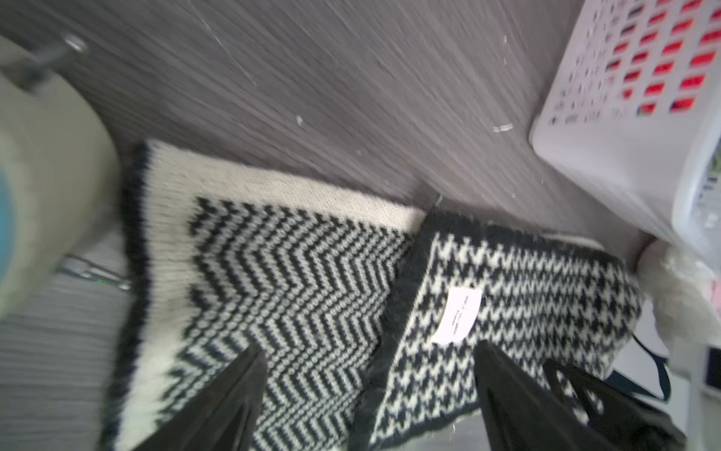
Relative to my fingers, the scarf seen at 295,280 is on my left.
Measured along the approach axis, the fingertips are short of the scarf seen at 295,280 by 5 cm.
